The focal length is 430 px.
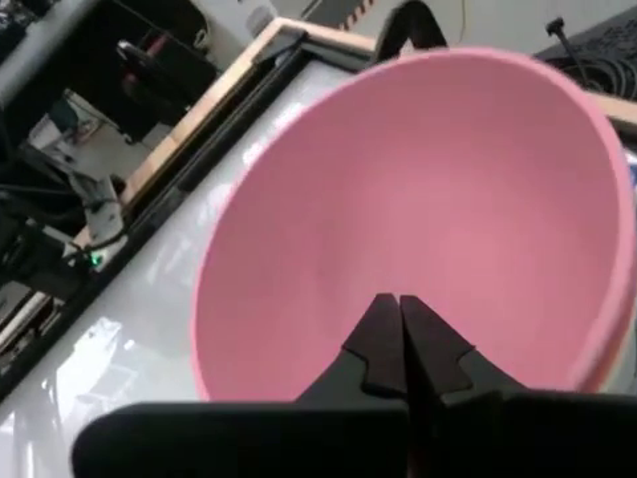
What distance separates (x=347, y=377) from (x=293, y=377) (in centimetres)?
13.8

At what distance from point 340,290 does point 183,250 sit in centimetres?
29.1

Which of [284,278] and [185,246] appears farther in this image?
[185,246]

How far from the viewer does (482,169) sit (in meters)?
0.197

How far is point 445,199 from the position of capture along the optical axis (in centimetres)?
21.4

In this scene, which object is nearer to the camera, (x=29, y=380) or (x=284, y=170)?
(x=284, y=170)

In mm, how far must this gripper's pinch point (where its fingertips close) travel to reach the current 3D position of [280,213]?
122

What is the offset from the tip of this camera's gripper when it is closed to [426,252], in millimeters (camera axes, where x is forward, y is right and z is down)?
(113, 38, -12)

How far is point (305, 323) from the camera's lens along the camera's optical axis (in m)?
0.217

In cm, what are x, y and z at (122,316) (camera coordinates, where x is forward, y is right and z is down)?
(47.4, -20.9, 8.3)

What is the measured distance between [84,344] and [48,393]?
0.062 metres

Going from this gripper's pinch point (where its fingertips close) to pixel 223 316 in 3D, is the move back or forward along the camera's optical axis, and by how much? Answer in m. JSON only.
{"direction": "forward", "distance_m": 0.086}

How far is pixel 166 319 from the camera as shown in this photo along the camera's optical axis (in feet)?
1.408

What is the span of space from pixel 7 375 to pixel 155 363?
0.225m

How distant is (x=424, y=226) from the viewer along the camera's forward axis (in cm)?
22.1

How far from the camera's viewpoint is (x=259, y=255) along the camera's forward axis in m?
0.215

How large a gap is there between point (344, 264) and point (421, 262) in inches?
1.60

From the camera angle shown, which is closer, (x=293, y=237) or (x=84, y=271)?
(x=293, y=237)

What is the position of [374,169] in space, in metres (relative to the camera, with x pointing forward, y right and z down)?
(0.221, 0.030, -0.036)

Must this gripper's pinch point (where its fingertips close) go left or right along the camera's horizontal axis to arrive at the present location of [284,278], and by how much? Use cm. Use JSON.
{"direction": "left", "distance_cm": 3.5}

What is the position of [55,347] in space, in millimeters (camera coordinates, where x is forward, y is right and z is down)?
(516, -305, 126)

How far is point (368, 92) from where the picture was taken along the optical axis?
0.651ft

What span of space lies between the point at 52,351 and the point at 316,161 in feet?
1.510

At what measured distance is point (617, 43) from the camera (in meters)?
0.555

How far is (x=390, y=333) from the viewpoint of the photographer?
81 millimetres
